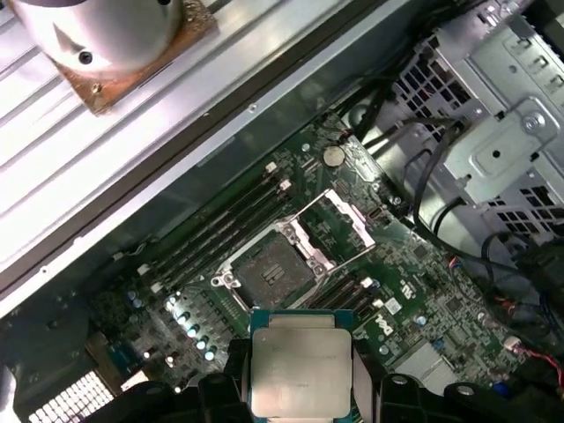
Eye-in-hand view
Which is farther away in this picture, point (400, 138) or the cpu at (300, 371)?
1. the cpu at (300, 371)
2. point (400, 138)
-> 2
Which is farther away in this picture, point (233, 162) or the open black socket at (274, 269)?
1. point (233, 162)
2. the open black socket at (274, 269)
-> 2
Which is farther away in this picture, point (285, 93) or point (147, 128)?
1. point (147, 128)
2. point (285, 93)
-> 1
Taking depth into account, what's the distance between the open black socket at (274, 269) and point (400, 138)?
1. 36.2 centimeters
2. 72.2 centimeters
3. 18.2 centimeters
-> 3
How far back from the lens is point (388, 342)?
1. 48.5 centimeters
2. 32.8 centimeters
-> 2
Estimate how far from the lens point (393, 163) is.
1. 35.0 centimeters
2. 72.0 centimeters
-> 1
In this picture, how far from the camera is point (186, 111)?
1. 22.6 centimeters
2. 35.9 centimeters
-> 2
